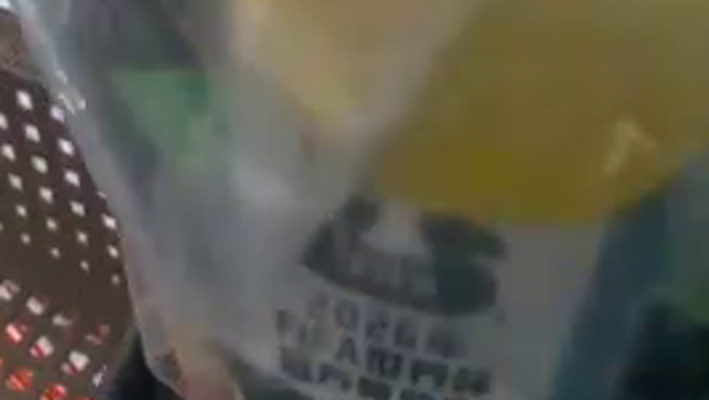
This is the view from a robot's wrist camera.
Depth estimate for the spot at x=38, y=156, please. Use a full sentence.
=> The spot at x=38, y=156 appears at a camera distance of 0.235 m.
Between the spot at x=1, y=65 and the spot at x=17, y=265, which is at greater depth? Use a full sentence.
=> Of the spot at x=1, y=65 and the spot at x=17, y=265, the camera is farther from the spot at x=17, y=265.
Please report the distance between the lens and the spot at x=9, y=52. Use a full sentence.
=> Seen from the camera, the spot at x=9, y=52 lies at a depth of 0.224 m.
Say the depth of the spot at x=86, y=361. Use a full sentence.
=> The z-distance from the camera to the spot at x=86, y=361 is 0.258 m.
What depth does the camera see the spot at x=3, y=156 at? Use a full sentence.
=> The camera is separated from the spot at x=3, y=156 by 0.241 m.
